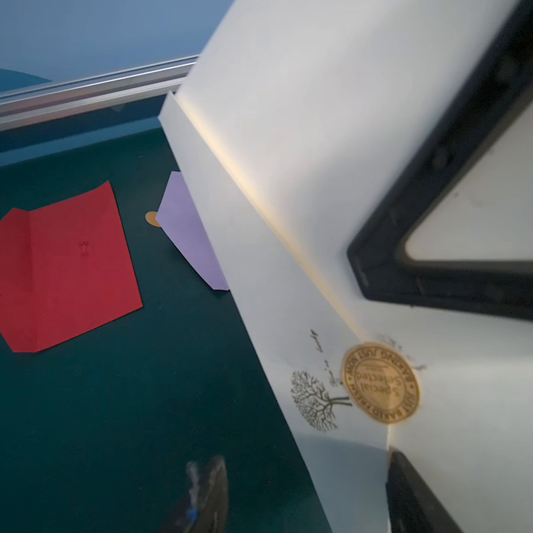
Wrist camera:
alignment offset from the gripper axis to the round gold sticker: right: 2.1 cm, up: 2.6 cm
